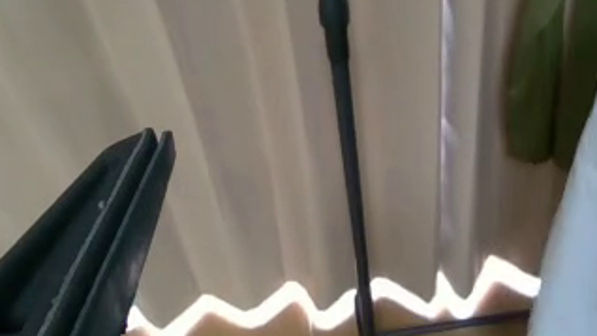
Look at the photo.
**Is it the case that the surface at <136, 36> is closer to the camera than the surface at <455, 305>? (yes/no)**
Yes

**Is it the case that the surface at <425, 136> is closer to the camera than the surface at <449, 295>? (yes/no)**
Yes

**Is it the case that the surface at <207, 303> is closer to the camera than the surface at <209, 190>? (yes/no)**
No

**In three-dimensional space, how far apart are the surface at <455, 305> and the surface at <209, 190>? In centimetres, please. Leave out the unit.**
62

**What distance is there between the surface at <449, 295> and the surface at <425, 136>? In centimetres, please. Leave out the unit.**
48

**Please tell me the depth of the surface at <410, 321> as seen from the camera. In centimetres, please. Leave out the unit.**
137

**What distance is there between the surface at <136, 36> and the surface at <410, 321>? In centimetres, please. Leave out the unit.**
84

